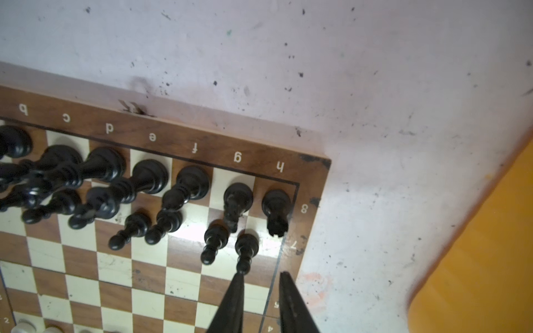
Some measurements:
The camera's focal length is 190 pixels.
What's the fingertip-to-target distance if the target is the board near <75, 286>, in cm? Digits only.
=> 15.5
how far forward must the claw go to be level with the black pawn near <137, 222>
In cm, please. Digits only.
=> 3.3
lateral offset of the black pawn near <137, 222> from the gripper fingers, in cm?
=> 7.8 to the left
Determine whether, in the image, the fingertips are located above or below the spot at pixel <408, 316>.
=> above
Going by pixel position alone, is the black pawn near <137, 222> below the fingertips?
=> no
